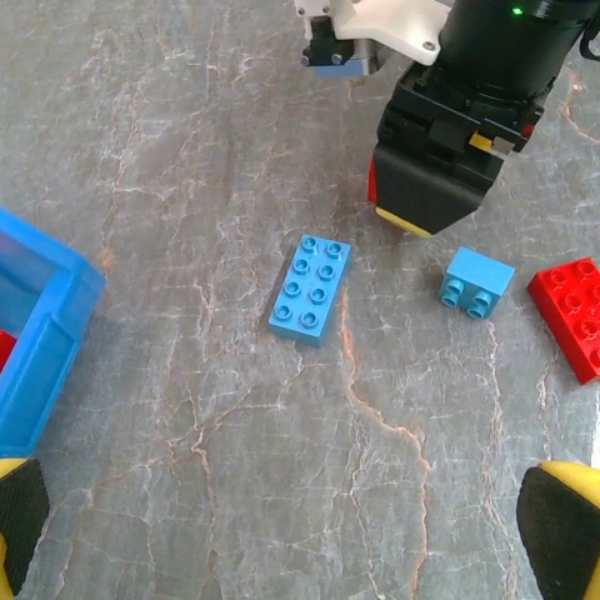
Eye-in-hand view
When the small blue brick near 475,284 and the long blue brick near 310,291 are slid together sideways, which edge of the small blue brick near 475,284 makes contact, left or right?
left
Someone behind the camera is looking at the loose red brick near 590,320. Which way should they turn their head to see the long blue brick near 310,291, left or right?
left
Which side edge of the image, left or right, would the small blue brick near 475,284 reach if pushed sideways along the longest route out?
left
